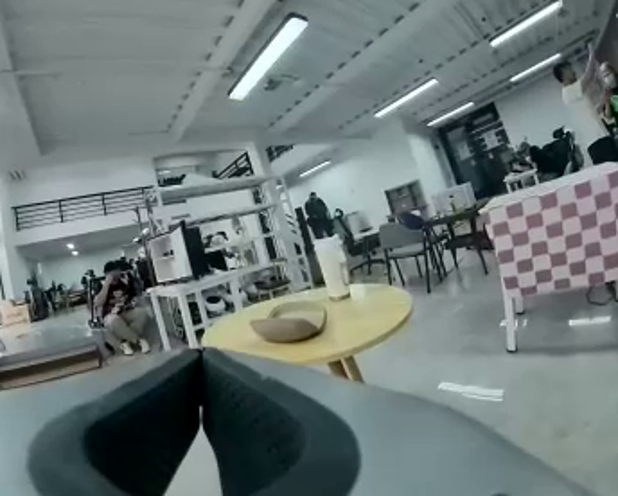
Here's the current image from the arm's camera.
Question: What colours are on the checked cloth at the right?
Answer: The checked cloth is white and a dull pinkish red.

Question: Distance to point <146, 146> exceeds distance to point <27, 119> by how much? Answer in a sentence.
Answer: Point <146, 146> is farther from the camera than point <27, 119> by 1.66 m.

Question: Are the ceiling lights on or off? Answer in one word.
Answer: On

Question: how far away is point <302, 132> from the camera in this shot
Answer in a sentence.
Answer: Point <302, 132> lies at roughly 4.96 m from the camera.

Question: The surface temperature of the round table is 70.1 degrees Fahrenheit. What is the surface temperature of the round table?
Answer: The round table's surface temperature is 70.1 degrees Fahrenheit.

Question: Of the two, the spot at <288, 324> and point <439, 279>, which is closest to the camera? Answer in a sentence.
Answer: Of point <439, 279> and the spot at <288, 324>, the one nearer the lens is the spot at <288, 324>.

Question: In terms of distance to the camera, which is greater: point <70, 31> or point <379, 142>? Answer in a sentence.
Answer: Of point <70, 31> and point <379, 142>, the one farther from the camera is point <379, 142>.

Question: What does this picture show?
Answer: It shows a large indoor workspace with tables, chairs, shelves and several people, seen from behind a gripper with dark fingertips.

